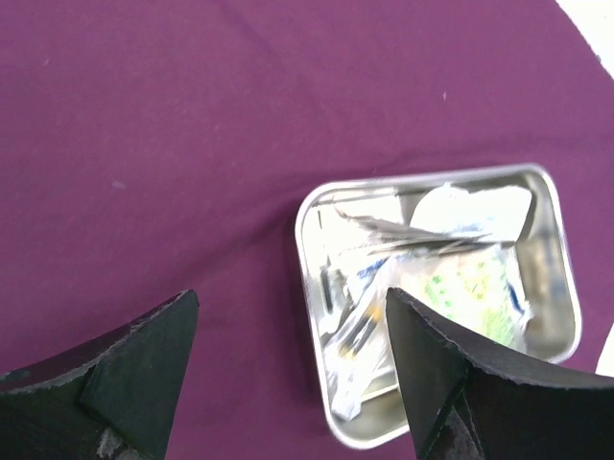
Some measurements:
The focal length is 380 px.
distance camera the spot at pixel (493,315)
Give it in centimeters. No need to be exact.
27 cm.
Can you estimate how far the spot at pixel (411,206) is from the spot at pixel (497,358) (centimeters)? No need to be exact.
23 cm.
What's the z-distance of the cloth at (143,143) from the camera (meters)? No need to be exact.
0.22 m.
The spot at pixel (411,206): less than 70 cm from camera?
Yes.
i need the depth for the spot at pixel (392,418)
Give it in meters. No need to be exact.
0.24 m.
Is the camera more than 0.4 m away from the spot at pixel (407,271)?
No.
